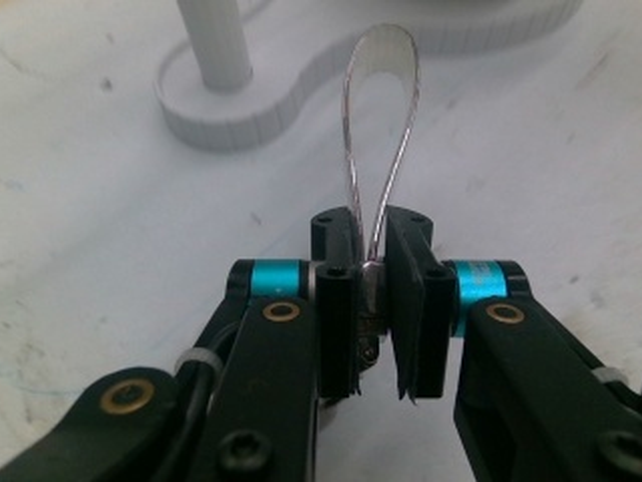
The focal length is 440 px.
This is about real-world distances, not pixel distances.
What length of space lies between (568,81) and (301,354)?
184 mm

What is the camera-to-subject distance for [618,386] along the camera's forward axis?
0.210 ft

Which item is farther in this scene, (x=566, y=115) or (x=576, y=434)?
(x=566, y=115)

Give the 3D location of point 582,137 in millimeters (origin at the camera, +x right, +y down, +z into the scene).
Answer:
(103, -41, 169)

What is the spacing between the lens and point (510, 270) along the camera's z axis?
86 millimetres

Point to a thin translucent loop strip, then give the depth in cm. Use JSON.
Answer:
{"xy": [382, 131], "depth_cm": 17.4}

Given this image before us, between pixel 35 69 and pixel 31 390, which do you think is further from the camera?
pixel 35 69

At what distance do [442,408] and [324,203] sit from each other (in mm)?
78

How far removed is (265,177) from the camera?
165 millimetres

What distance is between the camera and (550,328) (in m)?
0.07

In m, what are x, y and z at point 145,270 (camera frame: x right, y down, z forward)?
(-0.059, 0.010, 0.148)

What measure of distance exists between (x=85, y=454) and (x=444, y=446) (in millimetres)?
97

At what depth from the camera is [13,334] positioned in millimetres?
138

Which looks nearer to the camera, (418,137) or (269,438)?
(269,438)

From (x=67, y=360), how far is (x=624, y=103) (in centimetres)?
22.9

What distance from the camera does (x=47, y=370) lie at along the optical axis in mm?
132

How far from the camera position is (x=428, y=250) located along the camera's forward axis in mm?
91

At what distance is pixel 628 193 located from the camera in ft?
0.51
